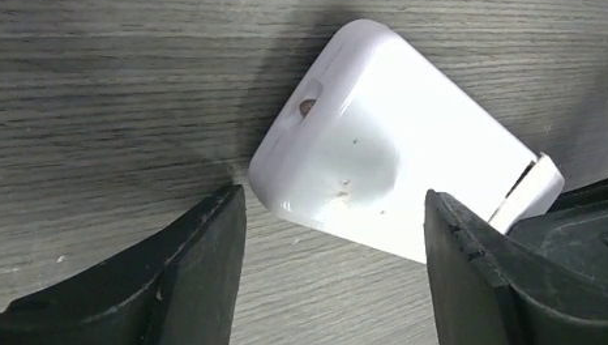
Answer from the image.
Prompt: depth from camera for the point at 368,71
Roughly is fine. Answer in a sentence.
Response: The point at 368,71 sits about 133 millimeters away.

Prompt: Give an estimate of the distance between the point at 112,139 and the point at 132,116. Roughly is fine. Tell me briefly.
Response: 6 millimeters or so.

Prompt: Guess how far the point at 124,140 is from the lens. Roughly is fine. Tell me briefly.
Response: 128 millimeters or so.

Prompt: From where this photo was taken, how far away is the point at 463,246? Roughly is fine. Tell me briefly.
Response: 99 millimeters or so.

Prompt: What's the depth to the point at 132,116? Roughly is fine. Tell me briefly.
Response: Roughly 126 millimeters from the viewpoint.

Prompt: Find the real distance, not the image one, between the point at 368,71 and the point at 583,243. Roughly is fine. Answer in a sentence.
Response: The distance is about 117 millimeters.

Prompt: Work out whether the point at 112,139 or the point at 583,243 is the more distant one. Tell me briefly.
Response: The point at 583,243, by depth.

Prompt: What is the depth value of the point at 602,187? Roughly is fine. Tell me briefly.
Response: Looks like 228 millimeters.

